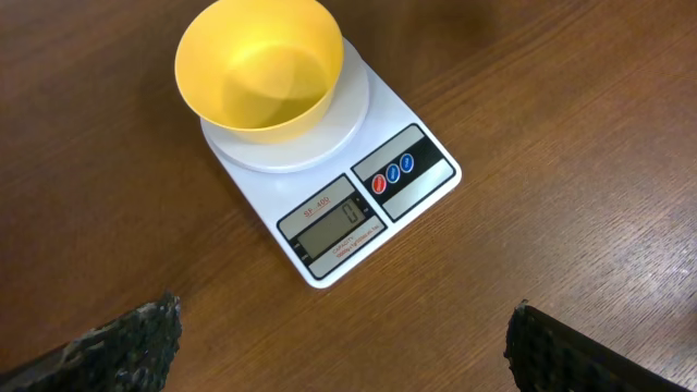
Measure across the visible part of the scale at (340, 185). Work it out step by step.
True span ≈ 15.2 cm
Edge pixels: (254, 210), (401, 101)
Span in the image = √((401 − 254)² + (210 − 101)²) = 183 px
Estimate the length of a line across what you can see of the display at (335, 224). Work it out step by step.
True span ≈ 5.1 cm
Edge pixels: (305, 248), (358, 208)
Span in the image = √((358 − 305)² + (248 − 208)²) = 66 px
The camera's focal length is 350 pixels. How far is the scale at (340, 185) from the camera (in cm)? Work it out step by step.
Distance = focal length × true span / span in the image = 350 × 15.2 / 183 = 29.1 cm
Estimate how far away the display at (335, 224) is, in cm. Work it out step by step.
Distance = focal length × true span / span in the image = 350 × 5.1 / 66 = 27.0 cm
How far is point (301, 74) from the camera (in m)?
0.290
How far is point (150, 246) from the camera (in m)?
0.294
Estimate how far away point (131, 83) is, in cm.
34.6
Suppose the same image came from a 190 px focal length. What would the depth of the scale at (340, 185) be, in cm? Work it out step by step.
Distance = focal length × true span / span in the image = 190 × 15.2 / 183 = 15.8 cm
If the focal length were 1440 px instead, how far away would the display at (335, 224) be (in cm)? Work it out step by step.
Distance = focal length × true span / span in the image = 1440 × 5.1 / 66 = 111.3 cm
